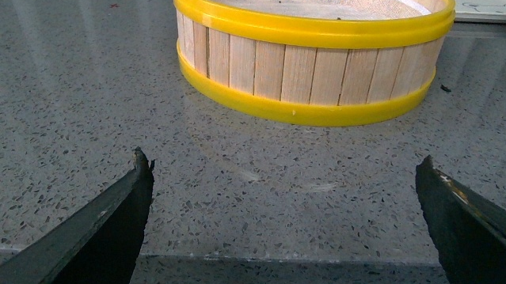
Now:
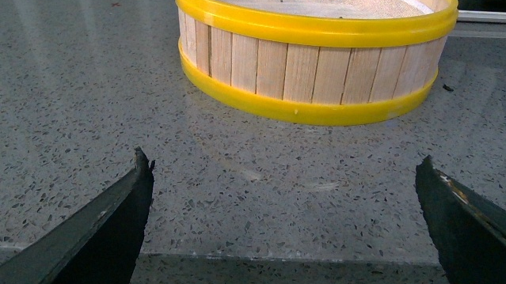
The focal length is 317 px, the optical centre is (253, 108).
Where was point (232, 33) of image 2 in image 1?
[230, 34]
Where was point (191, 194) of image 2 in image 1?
[188, 195]
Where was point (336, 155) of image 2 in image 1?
[334, 156]
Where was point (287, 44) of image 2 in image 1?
[284, 45]
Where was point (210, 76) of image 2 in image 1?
[208, 77]
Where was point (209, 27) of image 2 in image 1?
[207, 28]
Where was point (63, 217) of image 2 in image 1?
[61, 219]
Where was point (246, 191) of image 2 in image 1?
[244, 192]
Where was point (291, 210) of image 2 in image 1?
[289, 211]
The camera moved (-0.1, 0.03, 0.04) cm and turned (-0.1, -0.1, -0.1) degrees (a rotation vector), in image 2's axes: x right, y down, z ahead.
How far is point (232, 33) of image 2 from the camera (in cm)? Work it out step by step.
In image 1: (230, 34)
Lens distortion: small
With the camera's turn undone = (230, 34) rotated by (0.1, 0.1, 0.1) degrees = (231, 33)
Parallax in x = 231 - 232 = -1 px, too small to triangulate
Estimated depth ≈ 18.5 cm
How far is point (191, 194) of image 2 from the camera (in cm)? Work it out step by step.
In image 1: (188, 195)
Lens distortion: small
With the camera's turn undone = (188, 195) rotated by (0.1, 0.1, 0.1) degrees = (188, 194)
Parallax in x = 188 - 191 = -3 px, too small to triangulate
Estimated depth ≈ 14.8 cm
